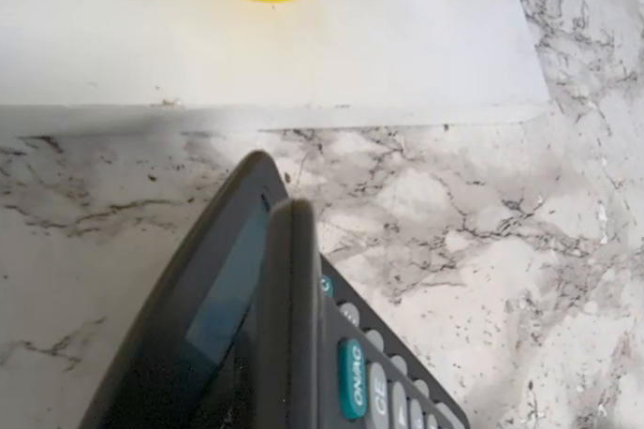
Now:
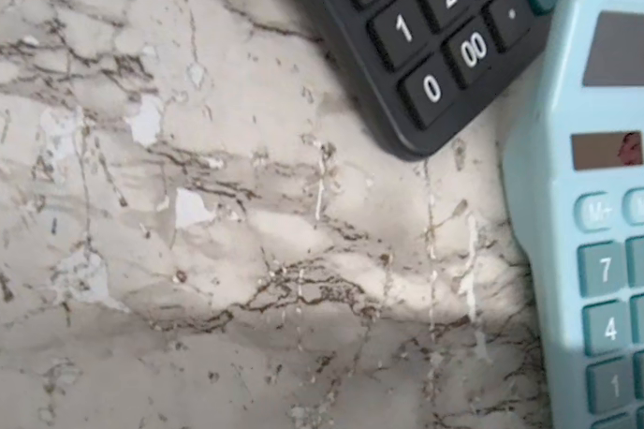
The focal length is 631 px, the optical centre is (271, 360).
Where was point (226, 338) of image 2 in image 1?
out of view
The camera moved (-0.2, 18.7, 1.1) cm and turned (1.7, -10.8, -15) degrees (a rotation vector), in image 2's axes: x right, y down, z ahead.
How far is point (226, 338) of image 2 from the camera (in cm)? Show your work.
Same point in image 1: out of view, so can't triangulate
Estimated depth ≈ 16.4 cm
